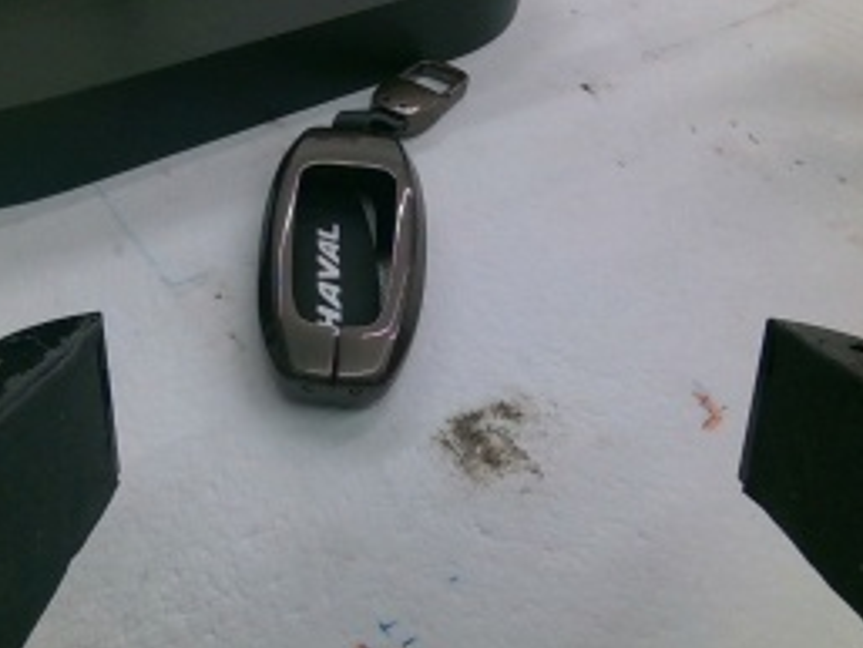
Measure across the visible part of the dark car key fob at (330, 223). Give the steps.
Actual span ≈ 4.1 cm
Opposite edges: (266, 211), (424, 242)
Apparent span = √((424 - 266)² + (242 - 211)²) = 161 px
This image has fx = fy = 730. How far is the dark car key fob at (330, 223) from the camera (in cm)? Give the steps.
Distance = focal length · actual span / apparent span = 730 · 4.1 / 161 = 18.6 cm
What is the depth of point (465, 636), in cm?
13.8
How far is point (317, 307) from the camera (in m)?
0.174
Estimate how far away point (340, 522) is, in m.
0.151
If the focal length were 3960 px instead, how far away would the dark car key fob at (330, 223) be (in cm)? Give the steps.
Distance = focal length · actual span / apparent span = 3960 · 4.1 / 161 = 100.8 cm
